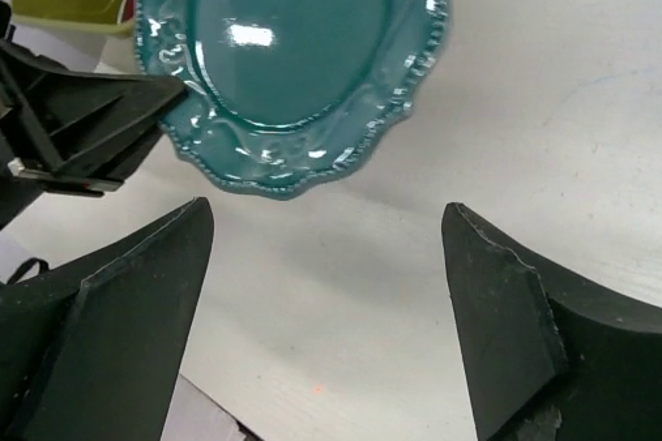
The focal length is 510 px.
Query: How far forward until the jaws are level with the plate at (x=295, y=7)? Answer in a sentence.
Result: Depth-wise, along the approach, the plate at (x=295, y=7) lies in front of the fingers by 14.5 centimetres.
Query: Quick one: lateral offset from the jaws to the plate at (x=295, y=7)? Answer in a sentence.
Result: In the left-right direction, the plate at (x=295, y=7) is displaced from the claw by 2.2 centimetres to the left.
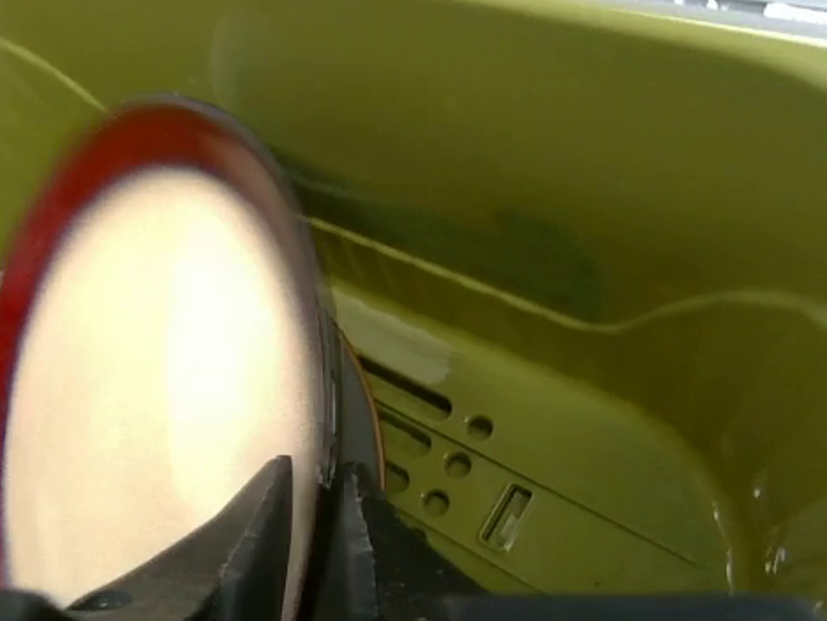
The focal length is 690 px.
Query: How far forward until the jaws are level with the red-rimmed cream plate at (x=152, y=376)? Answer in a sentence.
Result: Depth-wise, along the approach, the red-rimmed cream plate at (x=152, y=376) lies in front of the fingers by 5.1 centimetres.
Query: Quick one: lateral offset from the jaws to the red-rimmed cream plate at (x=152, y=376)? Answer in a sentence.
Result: In the left-right direction, the red-rimmed cream plate at (x=152, y=376) is displaced from the claw by 5.0 centimetres to the left.
